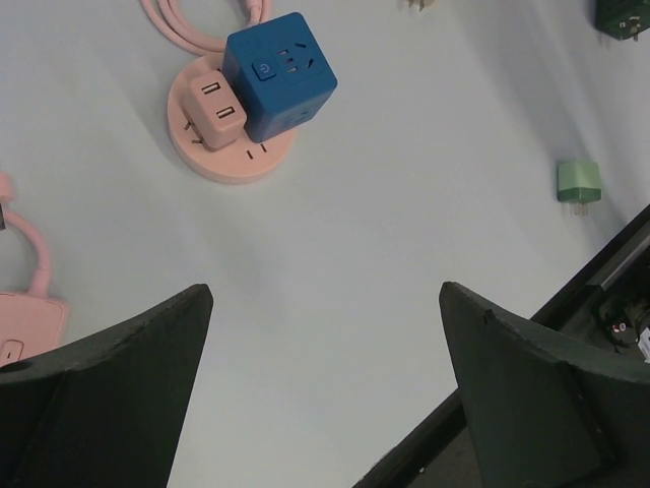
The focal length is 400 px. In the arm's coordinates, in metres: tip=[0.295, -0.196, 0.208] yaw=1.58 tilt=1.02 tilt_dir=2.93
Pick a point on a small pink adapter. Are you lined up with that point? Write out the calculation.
Small pink adapter: at (216, 109)
Going straight down, the gripper lands at: (249, 290)
Gap right in the image ≈ -0.034 m
Gap up in the image ≈ 0.119 m
Image right, in the arm's axes = (cos(yaw), sin(yaw)) = (cos(1.58), sin(1.58)) = (-0.009, 1.000)
Image up, in the arm's axes = (-sin(yaw), cos(yaw)) = (-1.000, -0.009)
Move = gap right · image right + gap up · image up = -0.034 · (-0.009, 1.000) + 0.119 · (-1.000, -0.009) = (-0.119, -0.035) m
Target = tip + move = (0.295, -0.196) + (-0.119, -0.035) = (0.176, -0.231) m
Length of the move = √((-0.119)² + (-0.035)²) = 0.124 m
Lined up (within 0.02 m)? 0.124 ≥ 0.02, so no
